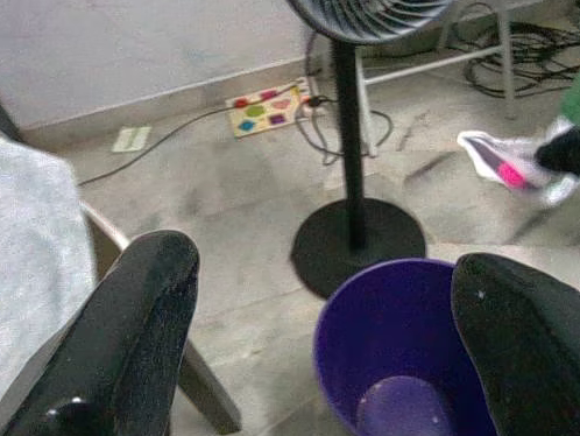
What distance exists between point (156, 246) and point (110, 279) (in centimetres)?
1.3

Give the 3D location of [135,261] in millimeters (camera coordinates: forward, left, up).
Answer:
(82, 27, -8)

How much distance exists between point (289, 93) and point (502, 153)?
42.96 inches

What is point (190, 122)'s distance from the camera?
1.343 metres

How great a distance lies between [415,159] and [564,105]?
35.5 cm

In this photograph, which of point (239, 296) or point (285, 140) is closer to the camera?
point (239, 296)

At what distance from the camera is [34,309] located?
0.746 feet

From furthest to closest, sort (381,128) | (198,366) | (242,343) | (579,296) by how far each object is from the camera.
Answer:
(381,128), (242,343), (198,366), (579,296)

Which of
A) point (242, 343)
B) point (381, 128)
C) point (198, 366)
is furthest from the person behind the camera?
point (381, 128)

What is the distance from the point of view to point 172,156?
126.2 centimetres

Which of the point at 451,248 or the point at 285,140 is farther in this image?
the point at 285,140

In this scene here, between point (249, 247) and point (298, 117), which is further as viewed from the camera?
point (298, 117)

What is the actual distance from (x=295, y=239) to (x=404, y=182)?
0.301m

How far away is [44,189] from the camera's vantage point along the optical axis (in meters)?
0.281

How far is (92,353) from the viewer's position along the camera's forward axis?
61mm

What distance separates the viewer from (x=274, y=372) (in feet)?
2.825

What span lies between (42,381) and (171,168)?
121.6 cm

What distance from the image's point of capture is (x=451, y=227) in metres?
1.015

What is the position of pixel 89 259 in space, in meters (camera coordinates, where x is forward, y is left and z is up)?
(0.277, 0.118, -0.024)

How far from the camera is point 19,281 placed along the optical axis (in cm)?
22.9

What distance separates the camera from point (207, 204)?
3.743 ft

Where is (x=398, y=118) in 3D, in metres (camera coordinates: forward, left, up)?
(1.258, -0.288, 0.262)
